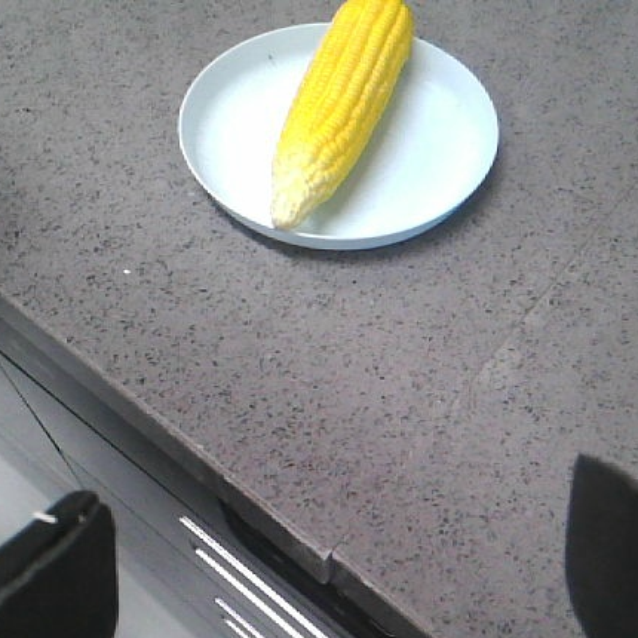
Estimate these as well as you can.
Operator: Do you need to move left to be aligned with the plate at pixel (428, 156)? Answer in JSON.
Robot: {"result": false}
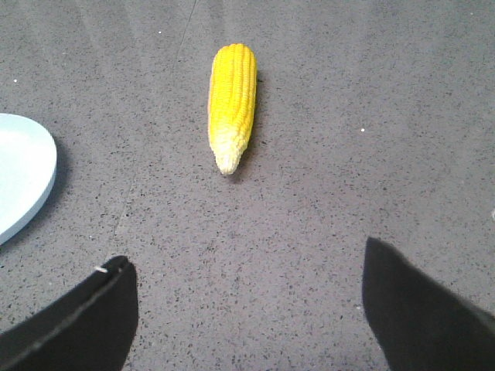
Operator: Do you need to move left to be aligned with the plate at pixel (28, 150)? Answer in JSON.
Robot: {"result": true}
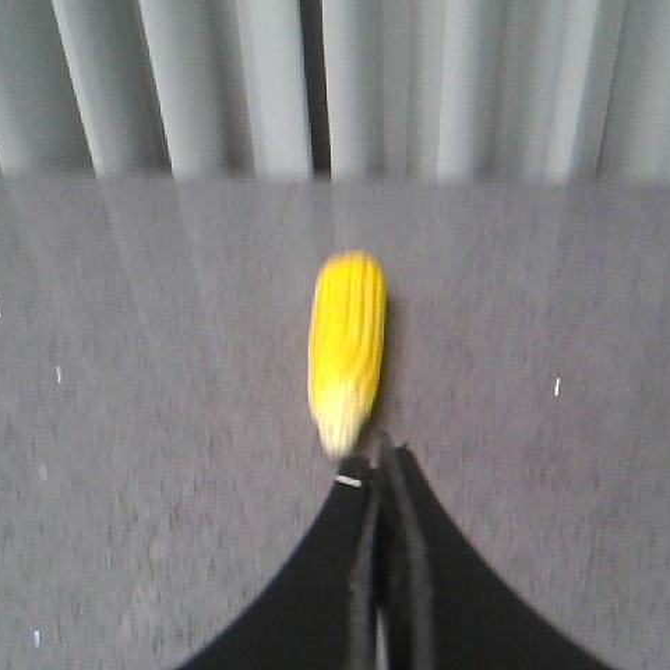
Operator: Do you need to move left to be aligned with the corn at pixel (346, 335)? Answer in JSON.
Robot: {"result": true}
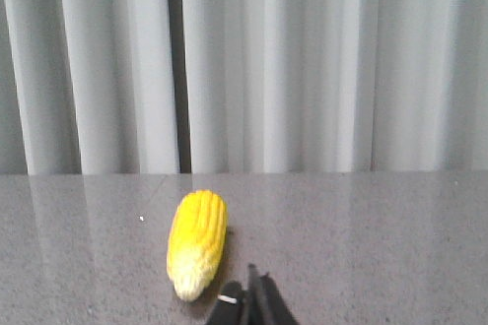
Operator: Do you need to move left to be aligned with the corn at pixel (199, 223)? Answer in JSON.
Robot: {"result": true}
